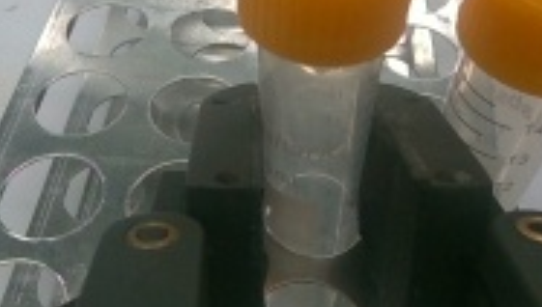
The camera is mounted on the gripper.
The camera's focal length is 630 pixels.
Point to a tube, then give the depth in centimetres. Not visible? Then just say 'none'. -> (320, 70), 7.0 centimetres
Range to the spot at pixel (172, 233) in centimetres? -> 7.2 centimetres or so.
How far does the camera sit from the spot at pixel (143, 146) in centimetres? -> The depth is 12.1 centimetres.
